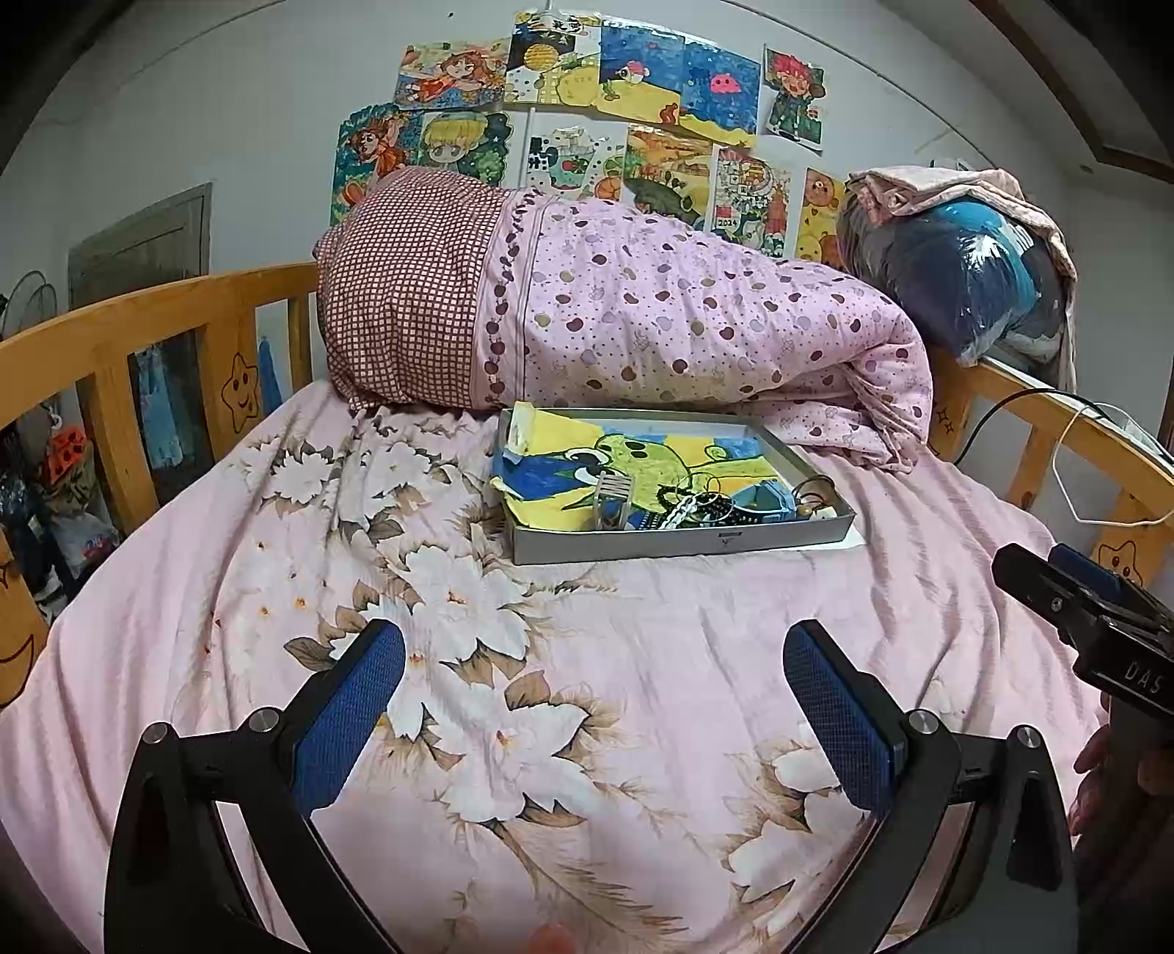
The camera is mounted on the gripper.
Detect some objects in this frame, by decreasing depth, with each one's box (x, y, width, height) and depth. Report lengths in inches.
1. colorful wall drawing: [795, 169, 50, 102], 42.9 in
2. colorful wall drawing: [711, 149, 80, 109], 42.8 in
3. colorful wall drawing: [624, 125, 88, 102], 40.4 in
4. colorful wall drawing: [525, 126, 101, 73], 38.6 in
5. colorful wall drawing: [418, 112, 94, 74], 35.8 in
6. colorful wall drawing: [331, 103, 92, 122], 33.2 in
7. pink rolled quilt: [316, 170, 616, 300], 19.8 in
8. yellow blue drawing: [493, 410, 285, 121], 18.0 in
9. gray shallow box: [497, 408, 359, 157], 13.4 in

